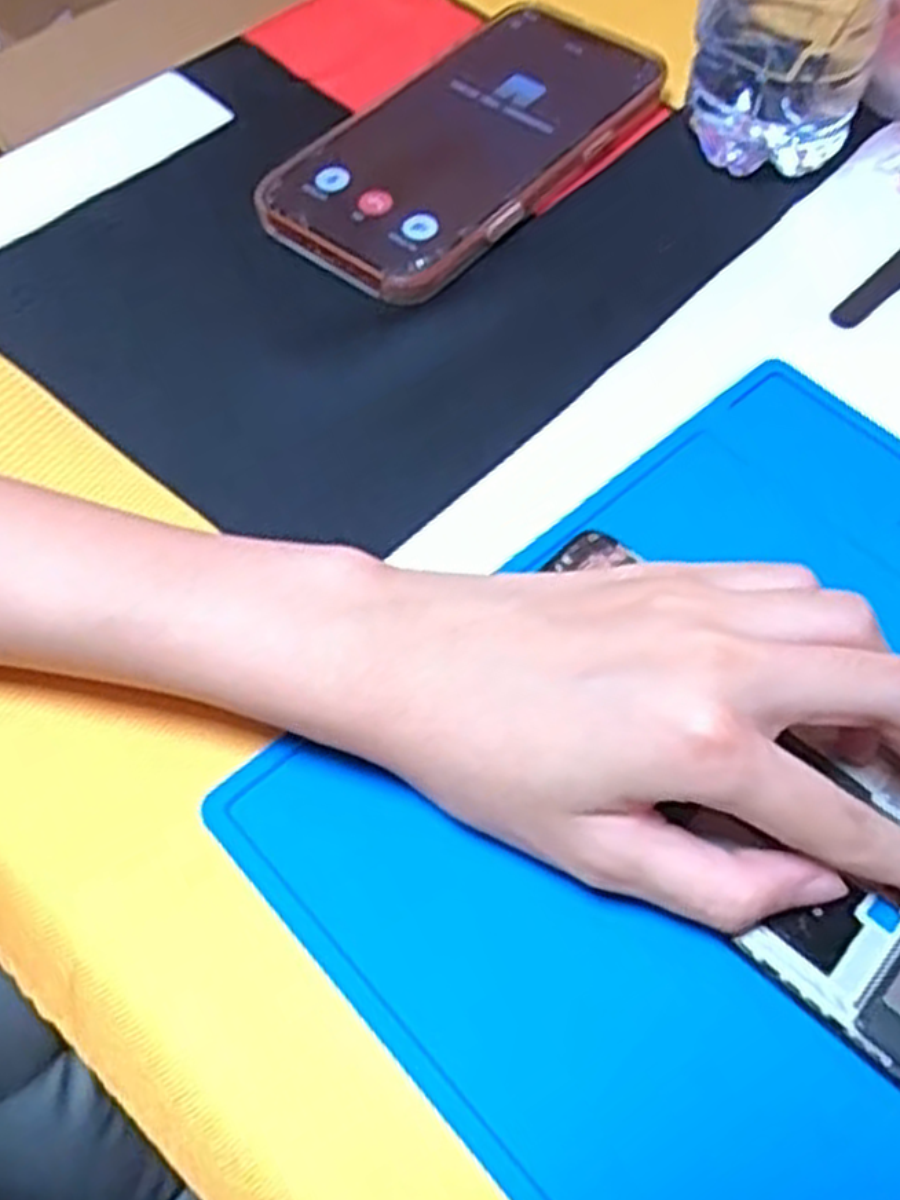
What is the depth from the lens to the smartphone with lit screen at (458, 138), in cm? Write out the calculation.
Opposite edges: (307, 260), (624, 42)
Real span across the view ~ 14.6 cm
Apparent span = sqrt((624 - 307)**2 + (260 - 42)**2) = 385 px
Focal length ~ 1100 px
Distance from the camera = focal length * real span / apparent span = 1100 * 14.6 / 385 = 41.7 cm
